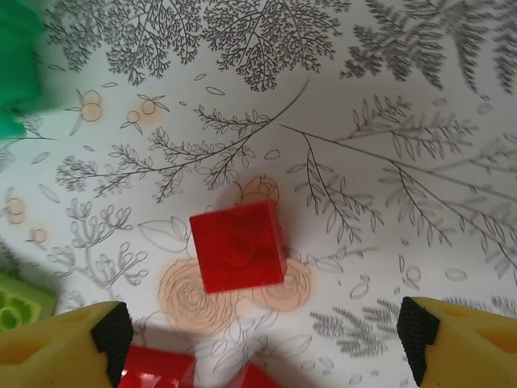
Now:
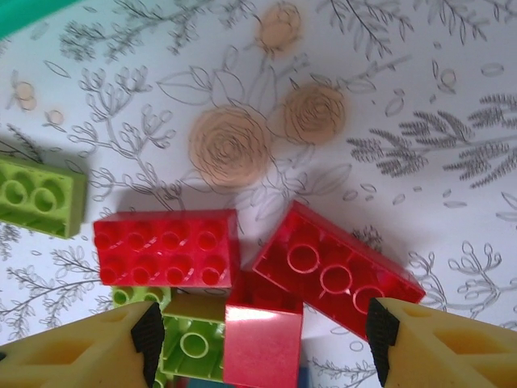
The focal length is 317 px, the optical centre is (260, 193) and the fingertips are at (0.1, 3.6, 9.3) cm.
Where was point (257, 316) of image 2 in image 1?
out of view
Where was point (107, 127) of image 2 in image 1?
[85, 254]
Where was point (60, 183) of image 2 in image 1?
[28, 303]
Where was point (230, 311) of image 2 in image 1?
out of view
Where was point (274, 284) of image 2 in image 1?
out of view
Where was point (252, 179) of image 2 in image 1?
[215, 331]
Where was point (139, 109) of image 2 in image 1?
[117, 244]
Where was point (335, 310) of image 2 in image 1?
out of view
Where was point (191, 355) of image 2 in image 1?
out of view
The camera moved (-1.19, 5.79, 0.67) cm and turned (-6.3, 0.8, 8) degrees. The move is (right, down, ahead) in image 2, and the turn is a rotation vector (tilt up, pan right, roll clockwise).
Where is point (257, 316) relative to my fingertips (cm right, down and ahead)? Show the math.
In image 1: out of view, so can't triangulate
Depth ≈ 12.7 cm
Right of the camera = (x − centre x) × depth ÷ focal length = (257 − 260) × 12.7 ÷ 317 = -0.1 cm
Down from the camera = (y − centre y) × depth ÷ focal length = (316 − 193) × 12.7 ÷ 317 = 4.9 cm
Offset = (right, down, depth) − fingertips = (-0.1, 4.9, 12.7) − (0.1, 3.6, 9.3) = (-0.2, 1.3, 3.4) cm
Between the fingers? no
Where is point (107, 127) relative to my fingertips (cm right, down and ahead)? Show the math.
In image 1: (85, 254)
Lens distortion: small
Without the rotation = (85, 254) rotated by (6.3, -0.8, -8) degrees = (90, 243)
Parallax in y = 243 − 127 = 116 px
Pixels from centre = 243 − 193 = 50 px
Depth = (focal length × move down − pixels from centre × move ahead) ÷ parallax = (317 × 5.79 − 50 × 0.67) ÷ 116 = (1835.43 − 33.5) ÷ 116 = 1801.93 ÷ 116 = 15.5 cm
Right of the camera = (x − centre x) × depth ÷ focal length = (107 − 260) × 15.5 ÷ 317 = -7.5 cm
Down from the camera = (y − centre y) × depth ÷ focal length = (127 − 193) × 15.5 ÷ 317 = -3.2 cm
Offset = (right, down, depth) − fingertips = (-7.5, -3.2, 15.5) − (0.1, 3.6, 9.3) = (-7.6, -6.8, 6.2) cm
Between the fingers? no
